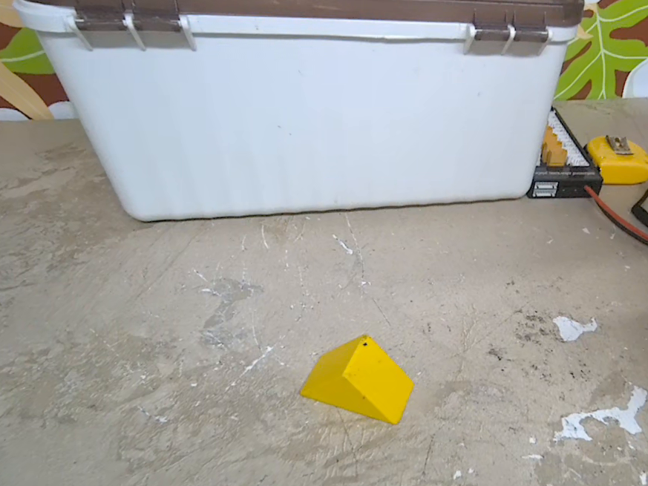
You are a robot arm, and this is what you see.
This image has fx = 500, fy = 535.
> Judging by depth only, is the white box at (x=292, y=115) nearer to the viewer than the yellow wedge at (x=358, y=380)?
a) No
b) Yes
a
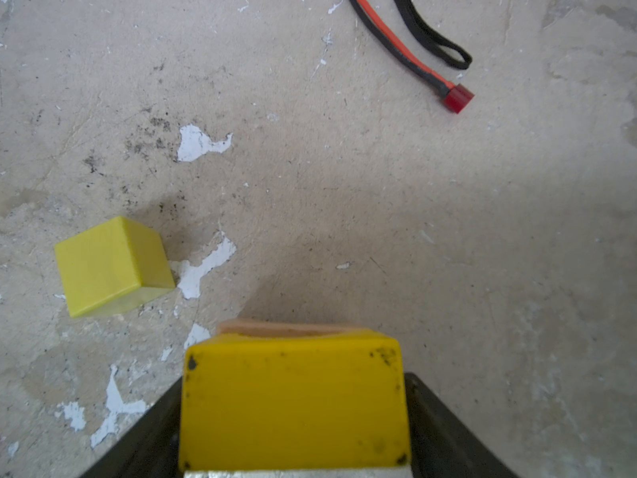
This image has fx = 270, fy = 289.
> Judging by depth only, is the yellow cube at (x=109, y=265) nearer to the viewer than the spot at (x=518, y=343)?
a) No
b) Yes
b
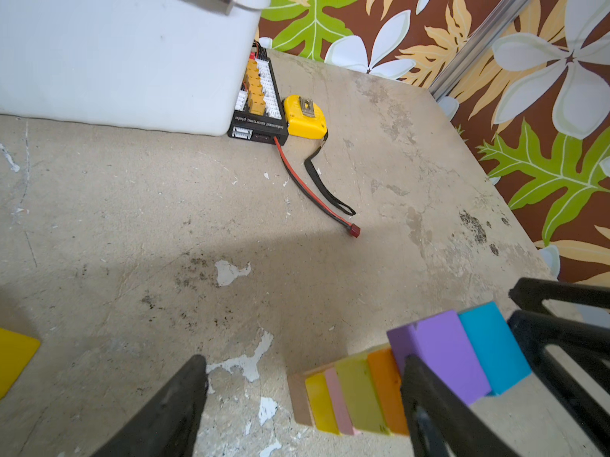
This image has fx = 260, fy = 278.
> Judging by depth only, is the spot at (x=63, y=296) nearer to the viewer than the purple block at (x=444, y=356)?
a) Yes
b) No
b
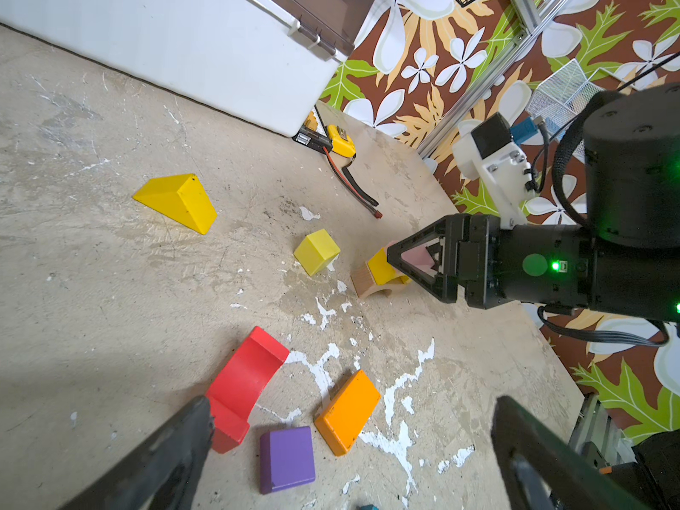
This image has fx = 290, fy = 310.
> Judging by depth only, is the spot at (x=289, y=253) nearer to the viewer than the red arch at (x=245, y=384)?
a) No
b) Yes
a
